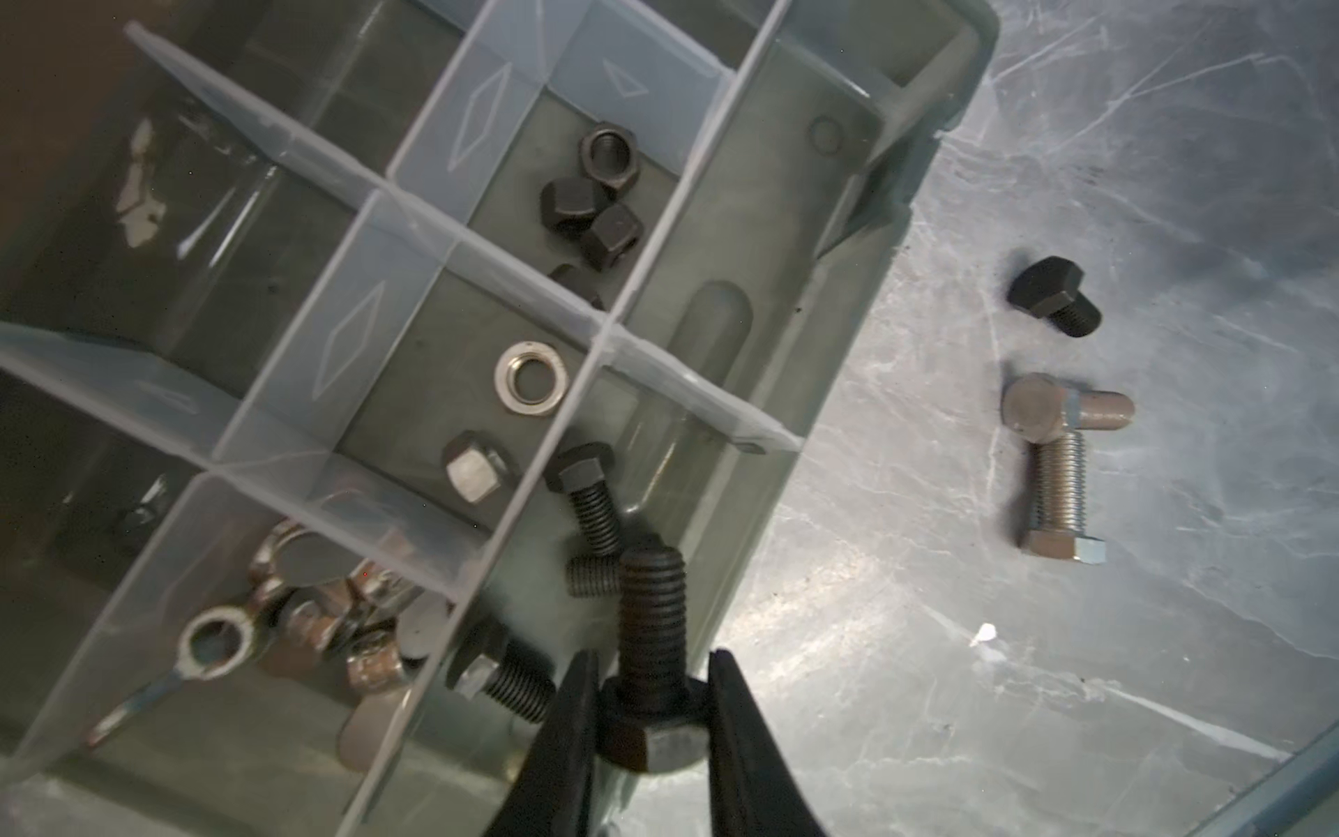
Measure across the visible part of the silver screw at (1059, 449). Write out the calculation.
True size ~ 6.3 cm
Opposite edges: (1038, 554), (1072, 387)
Apparent size = sqrt((1072 - 1038)**2 + (554 - 387)**2) = 170 px
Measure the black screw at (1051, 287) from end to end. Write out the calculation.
True size ~ 3.7 cm
Opposite edges: (1022, 272), (1101, 315)
Apparent size = sqrt((1101 - 1022)**2 + (315 - 272)**2) = 90 px
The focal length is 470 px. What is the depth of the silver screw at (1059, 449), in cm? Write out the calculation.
Depth = focal length * true size / apparent size = 470 * 6.3 / 170 = 17.4 cm
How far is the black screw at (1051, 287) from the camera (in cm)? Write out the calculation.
Depth = focal length * true size / apparent size = 470 * 3.7 / 90 = 19.3 cm
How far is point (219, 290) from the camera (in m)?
0.156
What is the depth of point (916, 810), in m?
0.191
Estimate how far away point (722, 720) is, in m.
0.068
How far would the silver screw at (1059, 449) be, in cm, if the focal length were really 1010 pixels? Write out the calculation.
Depth = focal length * true size / apparent size = 1010 * 6.3 / 170 = 37.4 cm
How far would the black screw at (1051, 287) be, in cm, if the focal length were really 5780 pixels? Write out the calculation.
Depth = focal length * true size / apparent size = 5780 * 3.7 / 90 = 237.6 cm
